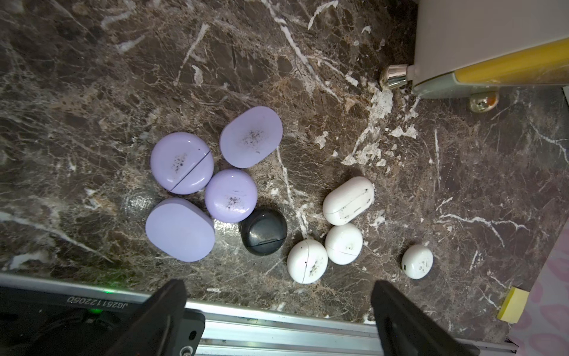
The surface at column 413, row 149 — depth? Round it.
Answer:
27 cm
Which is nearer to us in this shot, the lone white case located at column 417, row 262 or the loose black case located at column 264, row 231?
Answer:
the loose black case
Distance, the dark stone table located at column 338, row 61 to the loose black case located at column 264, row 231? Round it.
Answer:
18 cm
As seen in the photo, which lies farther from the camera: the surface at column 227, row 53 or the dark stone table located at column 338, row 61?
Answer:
the dark stone table located at column 338, row 61
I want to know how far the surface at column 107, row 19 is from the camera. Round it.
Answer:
15 cm
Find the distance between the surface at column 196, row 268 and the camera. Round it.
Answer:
21 cm
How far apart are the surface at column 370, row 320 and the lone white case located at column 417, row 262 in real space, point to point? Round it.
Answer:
11 cm
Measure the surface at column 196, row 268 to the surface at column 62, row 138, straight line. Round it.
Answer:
15 cm
